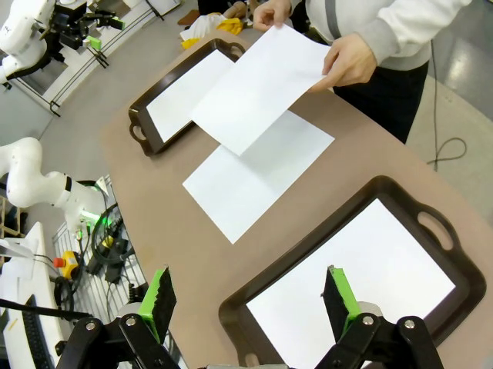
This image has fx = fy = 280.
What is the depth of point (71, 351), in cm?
7.4
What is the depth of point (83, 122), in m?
2.999
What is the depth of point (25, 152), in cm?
65.1
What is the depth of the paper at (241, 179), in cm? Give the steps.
Actual size ≈ 29.4 cm
Endpoints: (207, 214), (302, 118)
Apparent size = √((302 − 207)² + (214 − 118)²) = 135 px
Depth = focal length × actual size / apparent size = 280 × 29.4 / 135 = 61.0 cm
